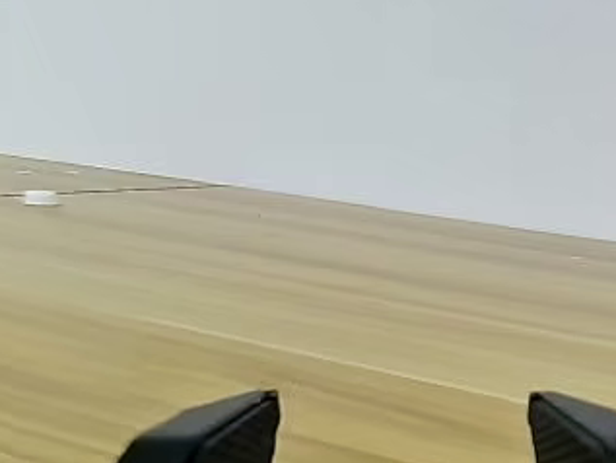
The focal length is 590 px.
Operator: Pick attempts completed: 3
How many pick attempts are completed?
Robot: 3 attempts
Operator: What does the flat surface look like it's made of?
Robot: Light wood
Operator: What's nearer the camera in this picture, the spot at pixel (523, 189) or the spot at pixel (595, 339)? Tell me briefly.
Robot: That would be the spot at pixel (595, 339).
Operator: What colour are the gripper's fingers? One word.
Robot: Black
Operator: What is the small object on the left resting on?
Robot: The wooden surface
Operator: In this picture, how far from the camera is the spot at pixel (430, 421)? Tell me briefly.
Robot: That's 22.8 cm.
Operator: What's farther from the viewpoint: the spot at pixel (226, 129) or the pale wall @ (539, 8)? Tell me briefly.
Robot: I'd go with the spot at pixel (226, 129).
